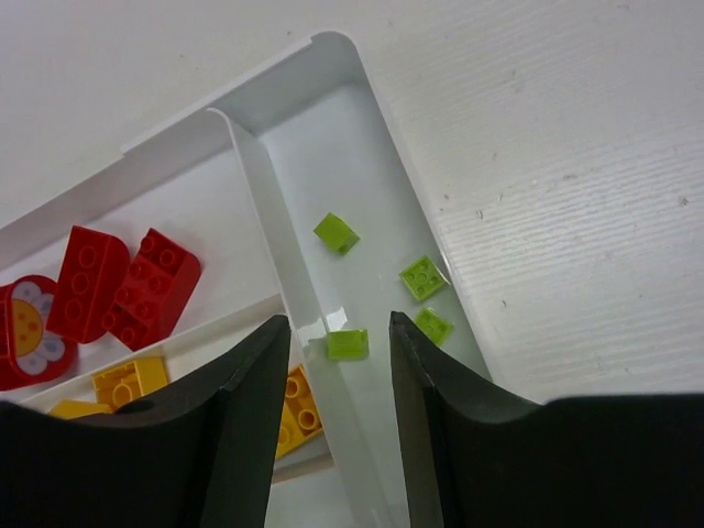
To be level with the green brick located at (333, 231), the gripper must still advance 3 inches.
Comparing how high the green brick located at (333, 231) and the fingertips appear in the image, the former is higher.
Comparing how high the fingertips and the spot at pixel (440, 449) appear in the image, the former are higher.
